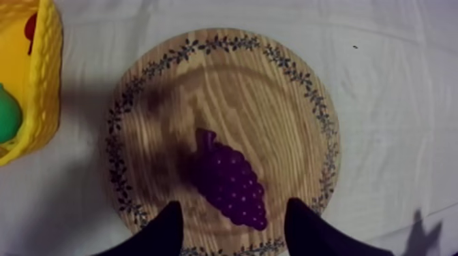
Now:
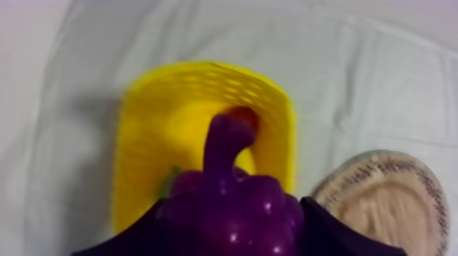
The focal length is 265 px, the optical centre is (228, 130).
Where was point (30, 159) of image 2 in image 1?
out of view
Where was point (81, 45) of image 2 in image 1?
out of view
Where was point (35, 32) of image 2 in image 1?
out of view
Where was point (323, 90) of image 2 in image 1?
out of view
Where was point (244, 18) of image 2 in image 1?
out of view
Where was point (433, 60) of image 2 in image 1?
out of view
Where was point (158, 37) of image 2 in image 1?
out of view
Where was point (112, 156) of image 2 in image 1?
out of view
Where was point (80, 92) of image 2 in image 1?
out of view
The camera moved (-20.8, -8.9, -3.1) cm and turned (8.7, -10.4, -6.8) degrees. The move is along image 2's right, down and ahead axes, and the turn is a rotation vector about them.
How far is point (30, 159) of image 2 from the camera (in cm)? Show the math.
In image 1: out of view, so can't triangulate
Estimated depth ≈ 36.7 cm
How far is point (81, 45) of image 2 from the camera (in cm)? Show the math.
In image 1: out of view, so can't triangulate
Estimated depth ≈ 39.7 cm
